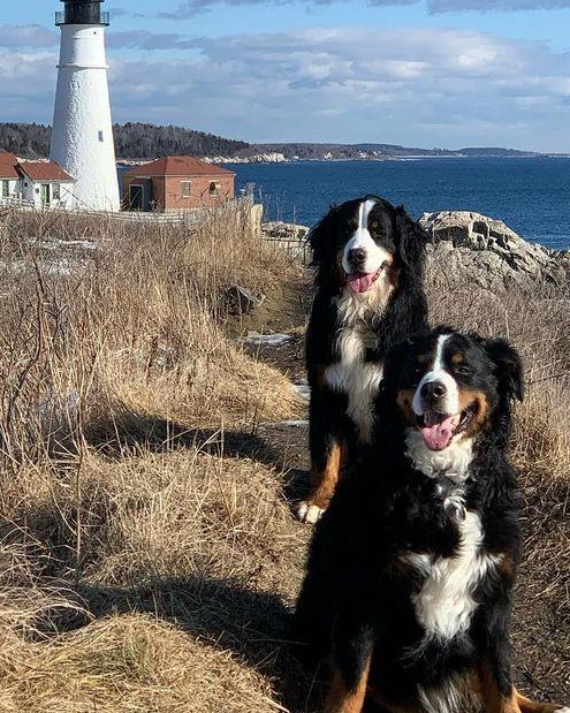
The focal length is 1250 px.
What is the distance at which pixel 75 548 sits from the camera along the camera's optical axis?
5735 millimetres

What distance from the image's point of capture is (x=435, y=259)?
62.5ft

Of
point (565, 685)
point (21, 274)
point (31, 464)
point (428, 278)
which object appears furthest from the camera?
point (428, 278)

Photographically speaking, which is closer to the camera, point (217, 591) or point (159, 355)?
point (217, 591)

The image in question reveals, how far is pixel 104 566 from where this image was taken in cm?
533

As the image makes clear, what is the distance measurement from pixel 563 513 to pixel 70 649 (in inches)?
133

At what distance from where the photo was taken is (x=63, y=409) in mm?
7869

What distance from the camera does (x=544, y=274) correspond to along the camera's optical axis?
20925 millimetres

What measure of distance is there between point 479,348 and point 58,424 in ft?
13.0

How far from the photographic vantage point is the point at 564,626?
5.52 metres

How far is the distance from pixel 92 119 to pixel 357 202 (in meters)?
36.1

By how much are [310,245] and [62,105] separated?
35869 mm

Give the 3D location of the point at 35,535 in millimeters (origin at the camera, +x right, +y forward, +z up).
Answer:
(-1154, 5967, -815)

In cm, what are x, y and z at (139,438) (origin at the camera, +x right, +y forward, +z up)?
(-88, 776, -49)

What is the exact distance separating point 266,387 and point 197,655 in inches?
209

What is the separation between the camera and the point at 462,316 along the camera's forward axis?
11.5m

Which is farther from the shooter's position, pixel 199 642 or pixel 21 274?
pixel 21 274

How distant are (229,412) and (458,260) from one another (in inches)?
492

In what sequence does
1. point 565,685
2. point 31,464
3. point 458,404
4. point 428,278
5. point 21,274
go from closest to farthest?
point 458,404 < point 565,685 < point 31,464 < point 21,274 < point 428,278

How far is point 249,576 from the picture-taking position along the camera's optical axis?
560 cm

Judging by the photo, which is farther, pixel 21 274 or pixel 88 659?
pixel 21 274

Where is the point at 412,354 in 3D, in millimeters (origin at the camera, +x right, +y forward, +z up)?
(436, 4276, 10)

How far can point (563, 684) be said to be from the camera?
16.4ft
